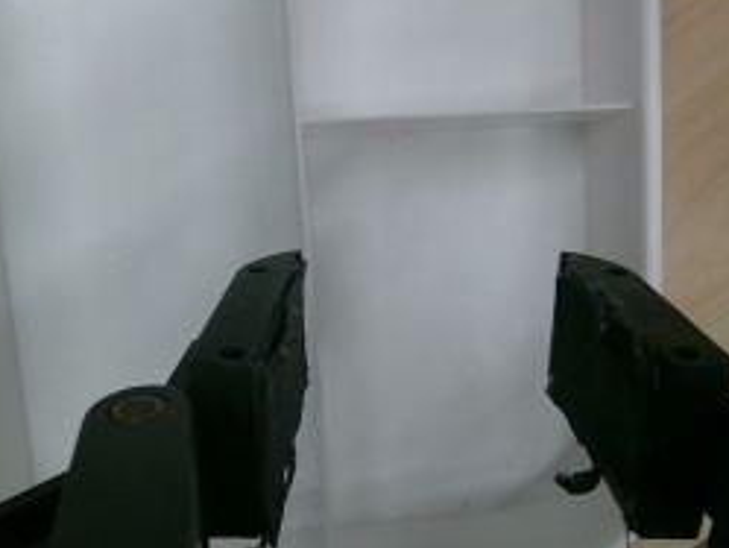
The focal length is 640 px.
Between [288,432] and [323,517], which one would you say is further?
[323,517]

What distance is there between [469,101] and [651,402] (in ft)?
0.341

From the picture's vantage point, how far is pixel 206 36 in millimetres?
152

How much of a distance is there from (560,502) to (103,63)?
0.532 ft

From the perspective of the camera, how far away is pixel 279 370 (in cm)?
8.5

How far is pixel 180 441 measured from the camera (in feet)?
0.220

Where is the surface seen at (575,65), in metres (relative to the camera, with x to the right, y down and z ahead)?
(0.054, -0.053, 0.160)

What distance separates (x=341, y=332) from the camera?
6.41 inches

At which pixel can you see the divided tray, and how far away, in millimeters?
[139,142], 154 millimeters

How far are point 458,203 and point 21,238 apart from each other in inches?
4.21

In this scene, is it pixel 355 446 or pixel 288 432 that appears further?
pixel 355 446

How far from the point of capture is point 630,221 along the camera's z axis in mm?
145

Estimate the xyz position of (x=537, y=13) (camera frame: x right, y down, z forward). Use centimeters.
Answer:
(4.3, -6.5, 15.8)

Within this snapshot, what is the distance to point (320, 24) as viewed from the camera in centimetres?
15.4

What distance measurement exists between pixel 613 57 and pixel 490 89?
30 millimetres

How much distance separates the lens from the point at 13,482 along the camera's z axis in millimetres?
152

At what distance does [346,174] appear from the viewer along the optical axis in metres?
0.159
